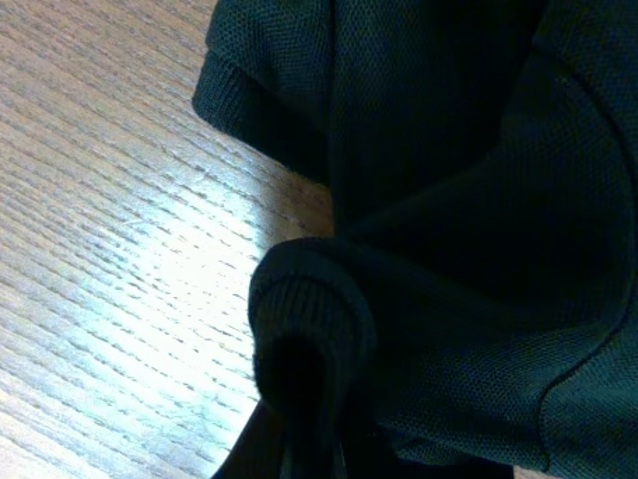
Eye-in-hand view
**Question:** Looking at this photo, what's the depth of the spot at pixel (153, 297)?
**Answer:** Around 0.13 m

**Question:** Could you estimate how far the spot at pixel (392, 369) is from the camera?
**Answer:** Around 0.11 m

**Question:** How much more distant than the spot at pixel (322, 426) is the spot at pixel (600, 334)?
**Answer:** Around 0.03 m

